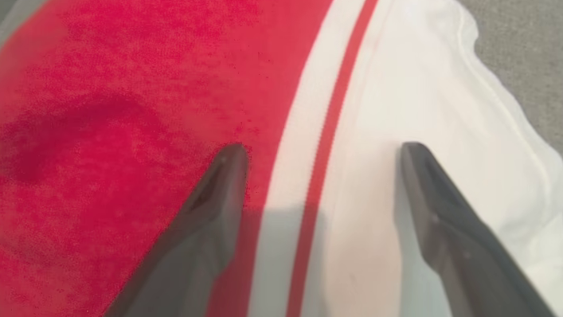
(1) Please estimate how far the spot at <199, 286> lies from the garment at pixel <145, 100>. I need it in centimeters. Answer in a sentence.
Solution: The segment joining the spot at <199, 286> and the garment at pixel <145, 100> has a length of 4.6 centimetres.
(2) Can you tell how far the garment at pixel <145, 100> is from the camera? I need it in centimeters. Answer in a sentence.
Solution: Along the camera's viewing axis, the garment at pixel <145, 100> is 9.7 centimetres out.
(3) What depth would a depth sensor at the camera report for the spot at <383, 151>? I need it in centimeters. Answer in a sentence.
Solution: Measured from the camera, the spot at <383, 151> is 10.5 centimetres away.
(4) In this picture, how far from the camera is the spot at <296, 2>? I need it in centimeters. Answer in a sentence.
Solution: Seen from the camera, the spot at <296, 2> lies at a depth of 10.9 centimetres.
(5) Is it the case that the spot at <250, 232> lies farther from the camera than the spot at <498, 95>?
Solution: no
